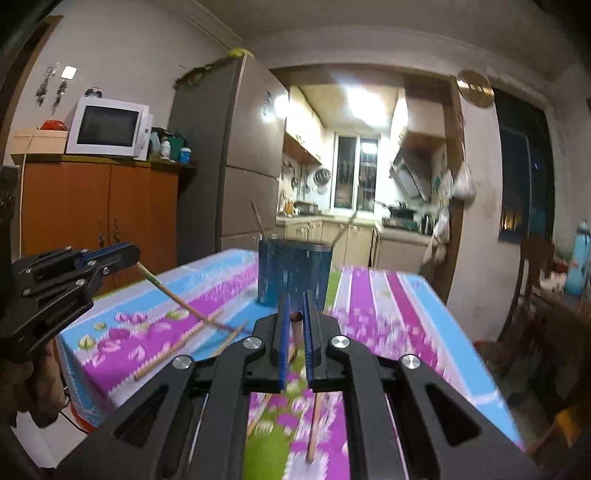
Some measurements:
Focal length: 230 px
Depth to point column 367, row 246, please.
roughly 317.7 cm

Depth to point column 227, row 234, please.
roughly 110.9 cm

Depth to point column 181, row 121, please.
roughly 114.4 cm

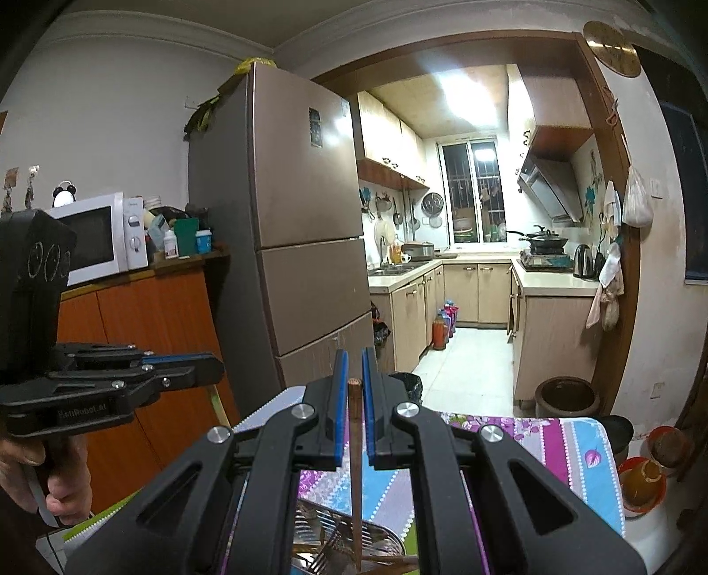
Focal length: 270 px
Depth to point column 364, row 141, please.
roughly 171.4 cm

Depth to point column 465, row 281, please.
roughly 278.0 cm

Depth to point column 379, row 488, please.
roughly 34.9 cm

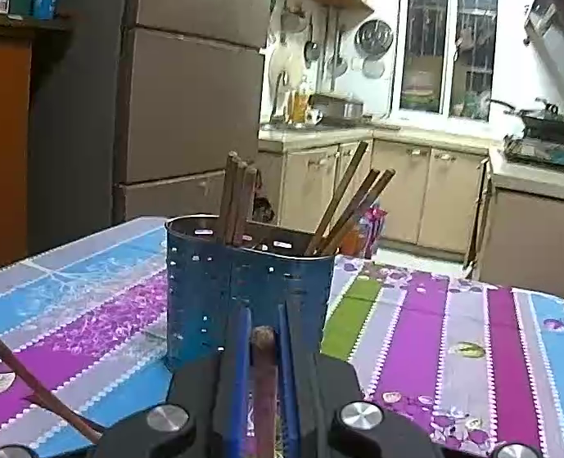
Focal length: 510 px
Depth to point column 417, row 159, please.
roughly 315.7 cm

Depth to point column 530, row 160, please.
roughly 209.4 cm

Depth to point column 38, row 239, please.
roughly 124.0 cm

